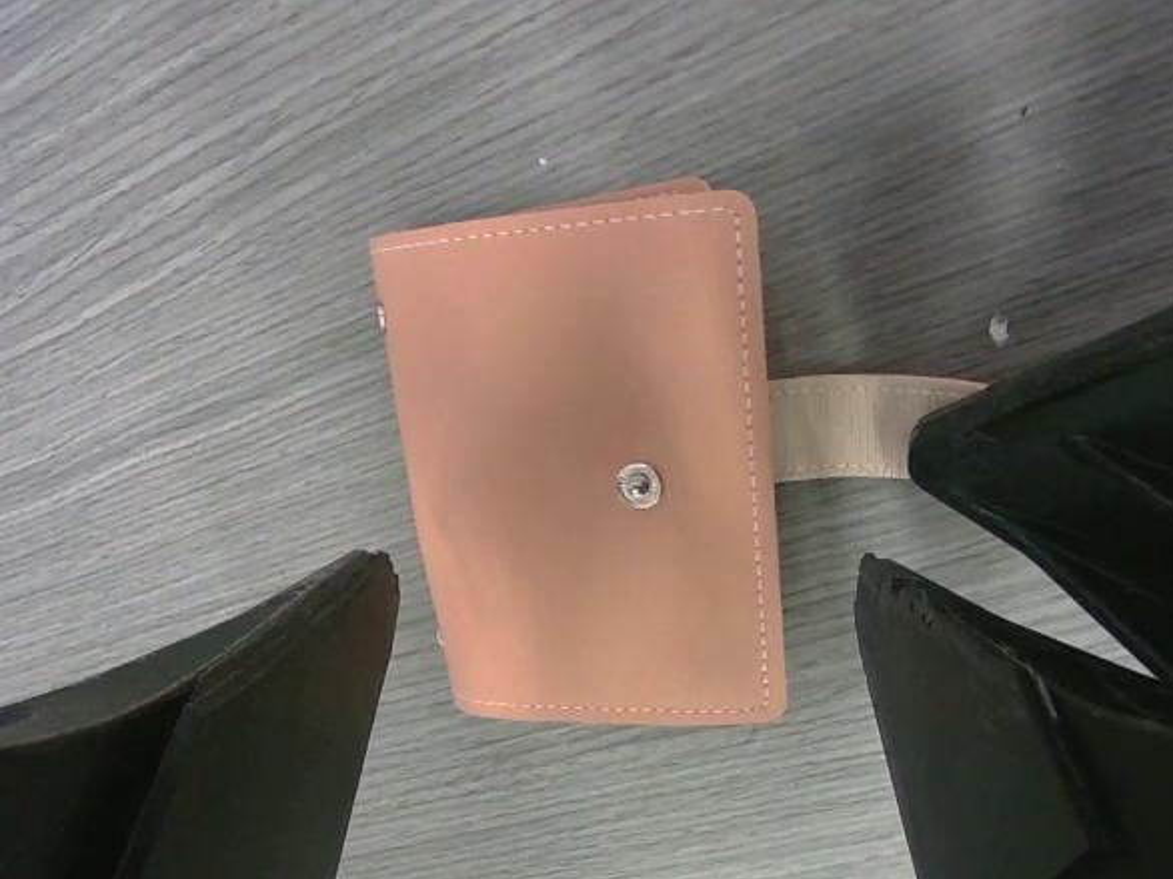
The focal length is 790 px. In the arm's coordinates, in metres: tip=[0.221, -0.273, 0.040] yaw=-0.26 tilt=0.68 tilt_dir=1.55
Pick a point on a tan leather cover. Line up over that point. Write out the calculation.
Tan leather cover: pixel (571, 343)
Spot straight below the gripper: (631, 568)
Gap right in the picture ≈ -0.011 m
Gap up in the picture ≈ 0.044 m
Picture right, in the arm's axes = (cos(yaw), sin(yaw)) = (cos(-0.26), sin(-0.26)) = (0.966, -0.257)
Picture up, in the arm's axes = (-sin(yaw), cos(yaw)) = (0.257, 0.966)
Move = gap right · picture right + gap up · picture up = -0.011 · (0.966, -0.257) + 0.044 · (0.257, 0.966) = (0.001, 0.045) m
Target = tip + move = (0.221, -0.273) + (0.001, 0.045) = (0.222, -0.228) m
Length of the move = √(0.001² + 0.045²) = 0.045 m
Lined up before the move (within 0.02 m)? 0.045 ≥ 0.02, so no
